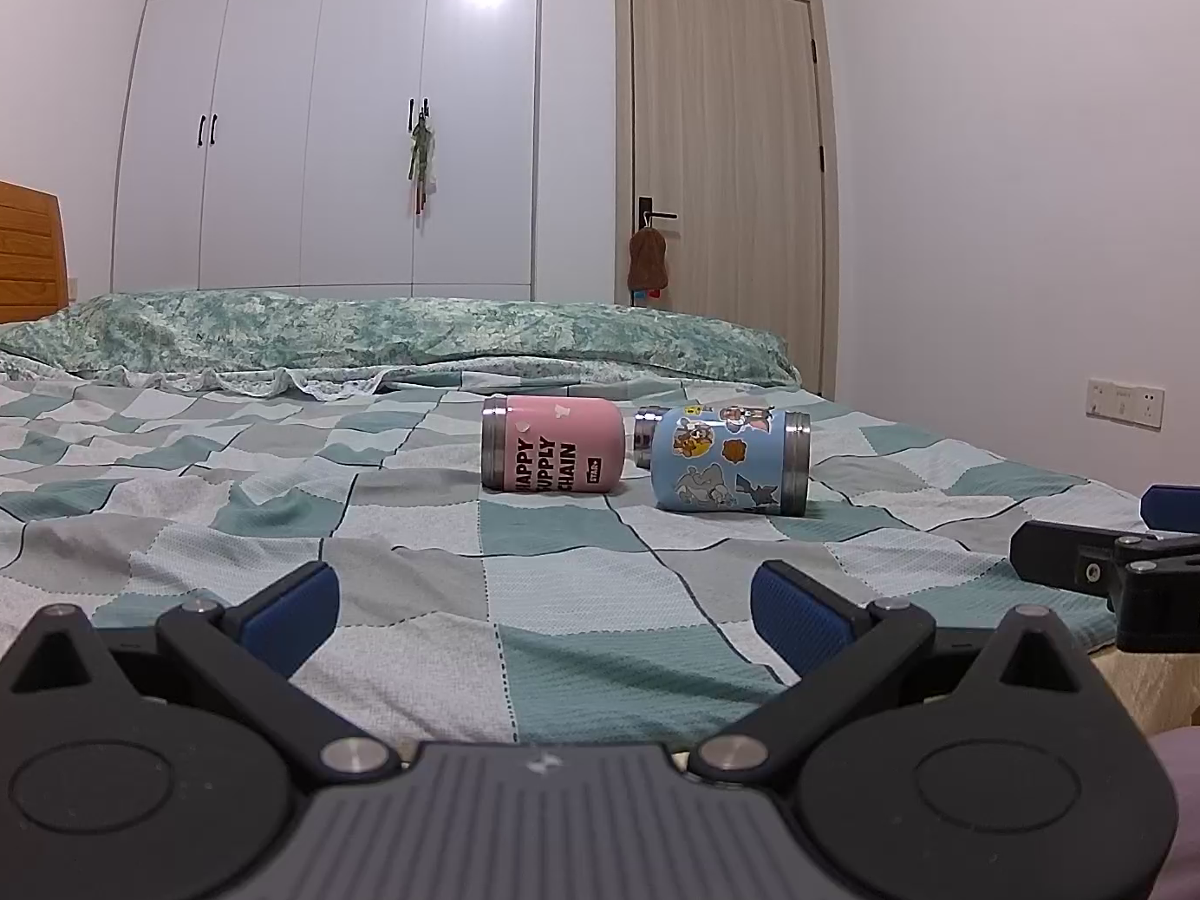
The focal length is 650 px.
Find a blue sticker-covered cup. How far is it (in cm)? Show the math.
Position in the image: (728, 462)
Edge pixels: (719, 511), (722, 409)
Apparent size = sqrt((722 - 719)**2 + (511 - 409)**2) = 102 px
Physical size ~ 7.4 cm
Distance = focal length * physical size / apparent size = 650 * 7.4 / 102 = 47.2 cm
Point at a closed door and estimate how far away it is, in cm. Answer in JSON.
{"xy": [724, 159], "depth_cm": 231.3}
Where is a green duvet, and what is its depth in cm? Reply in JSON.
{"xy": [377, 341], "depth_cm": 115.4}
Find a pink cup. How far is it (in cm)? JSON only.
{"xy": [555, 445], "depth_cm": 50.9}
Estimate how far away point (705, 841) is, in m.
0.047
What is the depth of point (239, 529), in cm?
37.3
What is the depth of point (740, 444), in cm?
44.0
